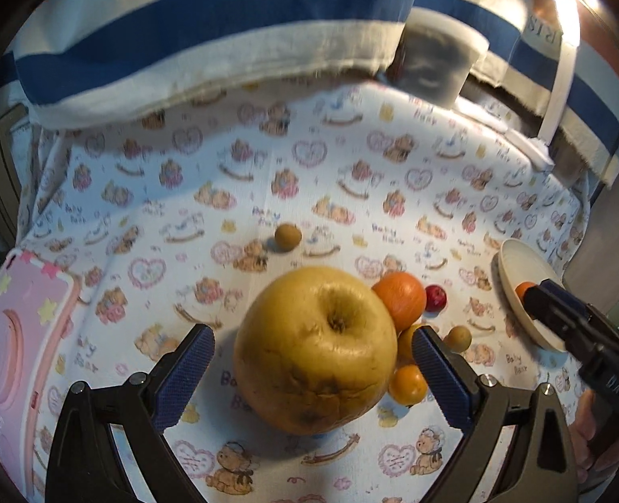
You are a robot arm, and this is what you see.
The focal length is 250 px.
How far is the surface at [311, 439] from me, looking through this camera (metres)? 0.120 m
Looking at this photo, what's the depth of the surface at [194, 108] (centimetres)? 19.5 cm
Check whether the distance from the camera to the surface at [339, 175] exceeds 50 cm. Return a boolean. False
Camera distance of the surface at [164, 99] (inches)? 5.5 in
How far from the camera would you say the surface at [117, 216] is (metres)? 0.224 m
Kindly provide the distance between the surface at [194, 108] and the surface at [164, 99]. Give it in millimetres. 61 mm
